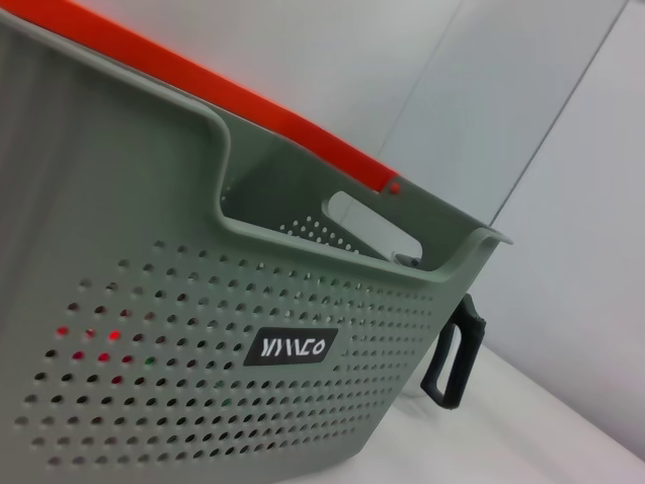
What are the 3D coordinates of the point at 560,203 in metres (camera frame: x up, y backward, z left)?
(0.059, -0.947, -0.361)

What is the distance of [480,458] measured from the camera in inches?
22.50

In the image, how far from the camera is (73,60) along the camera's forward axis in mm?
180

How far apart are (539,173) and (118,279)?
0.855 meters

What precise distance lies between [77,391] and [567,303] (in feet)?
2.731

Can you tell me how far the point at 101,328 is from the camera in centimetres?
23.3

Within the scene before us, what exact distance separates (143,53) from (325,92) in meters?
0.199

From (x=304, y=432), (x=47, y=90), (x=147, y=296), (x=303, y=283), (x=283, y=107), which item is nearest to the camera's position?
(x=47, y=90)

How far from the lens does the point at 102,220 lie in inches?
8.26

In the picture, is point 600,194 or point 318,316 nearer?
point 318,316

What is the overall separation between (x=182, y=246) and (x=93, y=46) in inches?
9.99

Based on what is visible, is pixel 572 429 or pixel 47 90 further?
pixel 572 429

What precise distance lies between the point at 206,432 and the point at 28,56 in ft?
0.619

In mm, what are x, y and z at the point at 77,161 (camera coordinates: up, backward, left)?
(25, -195, 77)

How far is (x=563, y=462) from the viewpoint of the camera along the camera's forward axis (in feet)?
2.207

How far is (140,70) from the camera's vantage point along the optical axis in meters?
0.453

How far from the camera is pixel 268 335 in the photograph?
291 millimetres

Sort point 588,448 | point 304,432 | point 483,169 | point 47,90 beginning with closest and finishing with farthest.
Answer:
1. point 47,90
2. point 304,432
3. point 588,448
4. point 483,169

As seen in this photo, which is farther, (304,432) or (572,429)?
(572,429)

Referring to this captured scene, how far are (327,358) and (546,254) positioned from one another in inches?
27.85

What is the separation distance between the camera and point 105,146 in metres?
0.197

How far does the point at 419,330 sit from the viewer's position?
0.400 meters

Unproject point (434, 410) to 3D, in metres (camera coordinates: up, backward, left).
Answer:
(-0.169, -0.620, -0.112)
